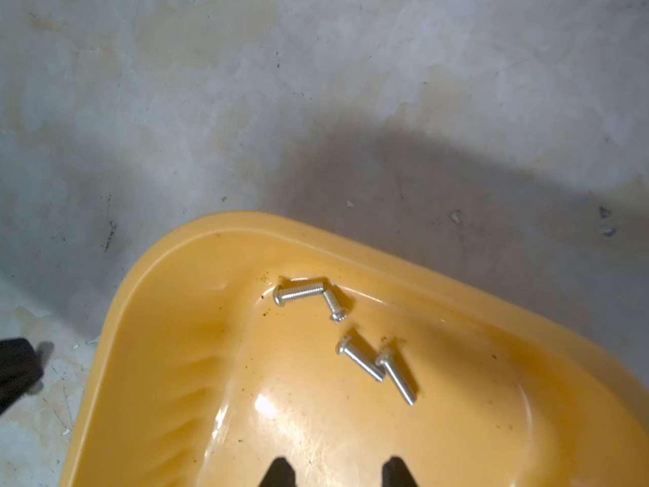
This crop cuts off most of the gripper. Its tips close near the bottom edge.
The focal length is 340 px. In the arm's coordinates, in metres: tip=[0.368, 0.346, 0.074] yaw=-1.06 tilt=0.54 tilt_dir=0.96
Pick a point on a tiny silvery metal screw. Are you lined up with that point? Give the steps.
Tiny silvery metal screw: pixel (344, 349)
Spot straight below the gripper: (361, 411)
Error right in the image ≈ -0.007 m
Error up in the image ≈ 0.027 m
Image right, in the arm's axes = (cos(yaw), sin(yaw)) = (cos(-1.06), sin(-1.06)) = (0.489, -0.872)
Image up, in the arm's axes = (-sin(yaw), cos(yaw)) = (0.872, 0.489)
Move = error right · image right + error up · image up = -0.007 · (0.489, -0.872) + 0.027 · (0.872, 0.489) = (0.020, 0.019) m
New position = tip + move = (0.368, 0.346) + (0.020, 0.019) = (0.388, 0.365) m
Length of the move = √(0.020² + 0.019²) = 0.028 m
Lined up (within 0.02 m)? 0.028 ≥ 0.02, so no
